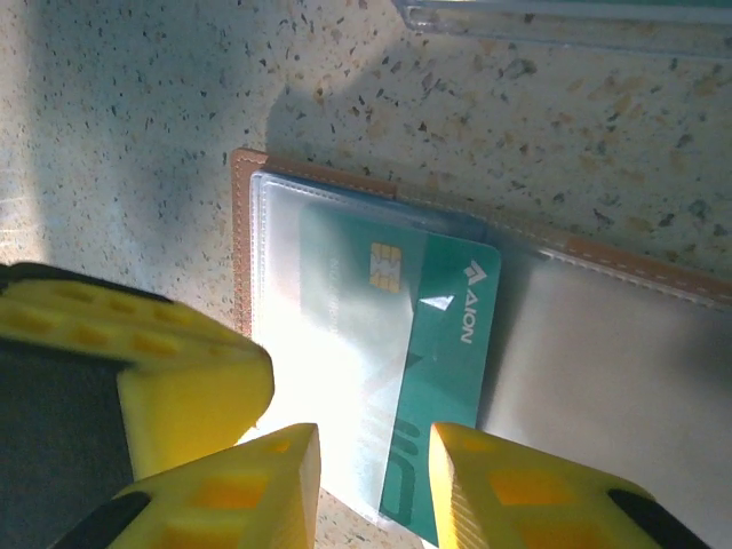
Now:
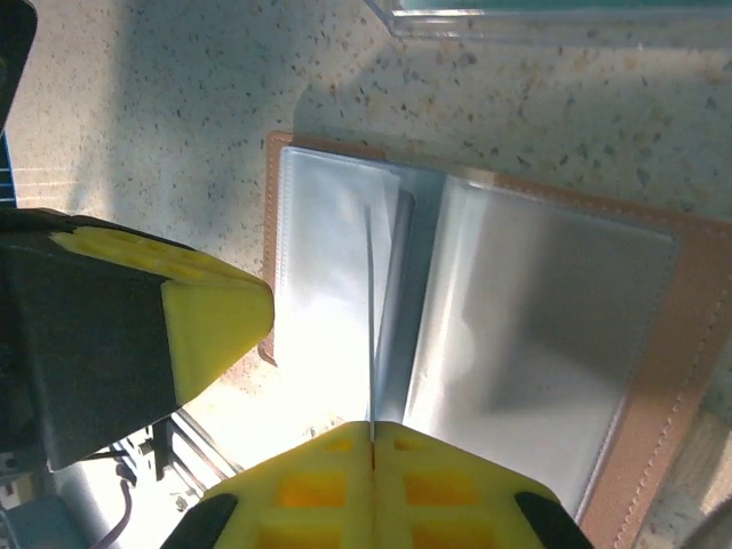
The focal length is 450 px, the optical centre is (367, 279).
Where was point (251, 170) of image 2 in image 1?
[211, 190]
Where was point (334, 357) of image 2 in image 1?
[333, 438]
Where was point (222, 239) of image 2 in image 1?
[180, 269]
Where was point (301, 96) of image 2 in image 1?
[275, 101]
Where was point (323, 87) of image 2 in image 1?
[305, 91]
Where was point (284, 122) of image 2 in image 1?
[253, 134]
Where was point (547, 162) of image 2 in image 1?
[639, 221]
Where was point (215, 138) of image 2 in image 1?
[163, 146]
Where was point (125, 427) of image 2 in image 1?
moved
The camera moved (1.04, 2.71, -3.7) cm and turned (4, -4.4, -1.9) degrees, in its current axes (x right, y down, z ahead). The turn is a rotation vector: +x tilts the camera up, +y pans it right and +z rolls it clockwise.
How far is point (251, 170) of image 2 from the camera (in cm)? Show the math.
In image 1: (211, 190)
Lens distortion: small
With the camera's turn undone = (211, 190) rotated by (-4, 4.4, 1.9) degrees = (253, 220)
Disparity in y = 220 - 170 = 50 px
Pixels from centre = 220 - 279 = -59 px
Depth = (focal length * move down - pixels from centre * move ahead) / disparity = (450 * 2.71 - (-59) * (-3.7)) / 50 = (1219.5 - 218.3) / 50 = 1001.2 / 50 = 20.0 cm
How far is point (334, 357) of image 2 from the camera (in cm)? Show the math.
In image 1: (333, 438)
Lens distortion: small
With the camera's turn undone = (333, 438) rotated by (-4, 4.4, 1.9) degrees = (361, 473)
Disparity in y = 473 - 357 = 116 px
Pixels from centre = 473 - 279 = 194 px
Depth = (focal length * move down - pixels from centre * move ahead) / disparity = (450 * 2.71 - 194 * (-3.7)) / 116 = (1219.5 - (-717.8)) / 116 = 1937.3 / 116 = 16.7 cm
